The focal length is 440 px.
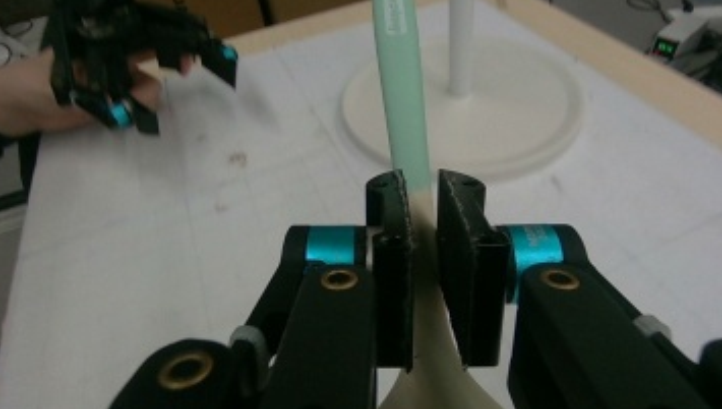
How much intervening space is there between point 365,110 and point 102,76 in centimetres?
20.1

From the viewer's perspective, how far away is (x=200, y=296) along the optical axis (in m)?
0.283

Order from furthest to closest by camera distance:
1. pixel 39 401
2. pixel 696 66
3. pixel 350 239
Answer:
pixel 696 66
pixel 39 401
pixel 350 239

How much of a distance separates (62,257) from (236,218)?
0.408 ft

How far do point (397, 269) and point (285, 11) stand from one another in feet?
5.956

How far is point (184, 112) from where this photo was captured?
1.416ft

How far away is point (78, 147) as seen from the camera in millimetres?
411

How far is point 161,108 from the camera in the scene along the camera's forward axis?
1.449 feet

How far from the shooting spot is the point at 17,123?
0.390m

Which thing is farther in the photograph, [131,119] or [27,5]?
[27,5]

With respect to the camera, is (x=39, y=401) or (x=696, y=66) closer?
(x=39, y=401)

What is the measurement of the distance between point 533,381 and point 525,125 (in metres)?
0.312

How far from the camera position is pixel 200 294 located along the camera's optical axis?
0.285m

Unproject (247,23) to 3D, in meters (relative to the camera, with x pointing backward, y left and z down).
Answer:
(-1.813, 0.468, -0.746)

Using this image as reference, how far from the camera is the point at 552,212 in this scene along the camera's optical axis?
11.73 inches

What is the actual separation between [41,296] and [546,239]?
13.13 inches

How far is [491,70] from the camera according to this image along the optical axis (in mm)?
409

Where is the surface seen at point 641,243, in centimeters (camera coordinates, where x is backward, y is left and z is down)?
(-27.3, -17.8, 2.4)

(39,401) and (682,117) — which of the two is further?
(682,117)

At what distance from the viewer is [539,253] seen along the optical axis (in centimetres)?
7.3

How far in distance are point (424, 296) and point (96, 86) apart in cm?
32.1

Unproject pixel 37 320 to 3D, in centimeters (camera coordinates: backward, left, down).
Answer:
(-28.5, 20.3, 7.3)

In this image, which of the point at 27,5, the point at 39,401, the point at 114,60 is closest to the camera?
the point at 39,401
